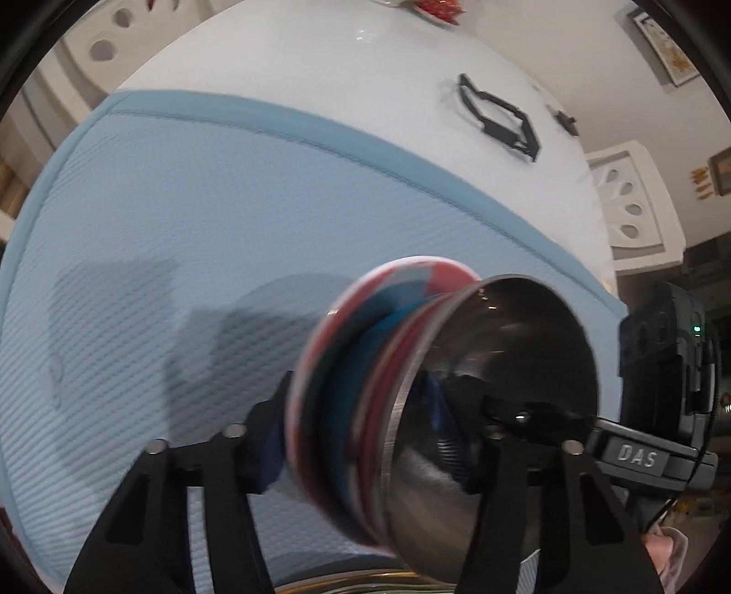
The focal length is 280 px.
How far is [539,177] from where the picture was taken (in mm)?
290

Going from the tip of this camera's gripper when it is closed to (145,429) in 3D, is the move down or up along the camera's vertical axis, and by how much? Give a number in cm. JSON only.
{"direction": "down", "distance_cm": 3.3}

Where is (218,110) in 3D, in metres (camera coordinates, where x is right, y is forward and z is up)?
(-0.108, 0.151, 0.145)

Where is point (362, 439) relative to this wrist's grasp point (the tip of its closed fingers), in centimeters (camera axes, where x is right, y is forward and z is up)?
(0.0, -5.1, -0.6)

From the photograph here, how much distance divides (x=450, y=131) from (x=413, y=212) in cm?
13.9

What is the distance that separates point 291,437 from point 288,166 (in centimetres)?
15.8

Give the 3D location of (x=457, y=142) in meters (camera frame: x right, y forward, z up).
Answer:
(0.096, 0.239, 0.166)

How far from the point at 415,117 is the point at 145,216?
0.812 ft

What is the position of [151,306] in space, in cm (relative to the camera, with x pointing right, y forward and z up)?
(-11.6, 12.2, -0.1)

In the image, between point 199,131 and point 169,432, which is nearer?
point 169,432

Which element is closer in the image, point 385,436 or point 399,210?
point 385,436

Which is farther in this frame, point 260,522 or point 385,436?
point 260,522

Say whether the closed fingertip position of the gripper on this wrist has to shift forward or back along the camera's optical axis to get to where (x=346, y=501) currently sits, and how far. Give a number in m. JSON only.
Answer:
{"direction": "back", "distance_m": 0.050}

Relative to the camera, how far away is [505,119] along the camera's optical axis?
0.978 feet

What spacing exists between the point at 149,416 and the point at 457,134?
1.144 feet

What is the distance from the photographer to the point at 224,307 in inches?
5.39

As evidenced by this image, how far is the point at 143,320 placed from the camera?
11.9 cm

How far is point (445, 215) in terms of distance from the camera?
19.6 cm

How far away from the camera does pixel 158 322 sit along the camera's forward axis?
12.2 cm

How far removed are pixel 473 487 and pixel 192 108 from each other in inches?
10.67

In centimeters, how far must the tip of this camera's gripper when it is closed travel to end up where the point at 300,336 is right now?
4.2

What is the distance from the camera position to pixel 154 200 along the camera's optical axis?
129 mm

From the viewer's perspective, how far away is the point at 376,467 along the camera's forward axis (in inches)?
2.80

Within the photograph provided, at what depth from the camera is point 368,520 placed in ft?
0.236

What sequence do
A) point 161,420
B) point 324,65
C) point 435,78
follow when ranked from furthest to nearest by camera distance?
point 435,78 > point 324,65 > point 161,420

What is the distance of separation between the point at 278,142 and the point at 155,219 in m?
0.096

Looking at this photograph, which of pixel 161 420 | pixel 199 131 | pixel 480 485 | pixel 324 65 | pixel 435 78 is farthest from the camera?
pixel 435 78
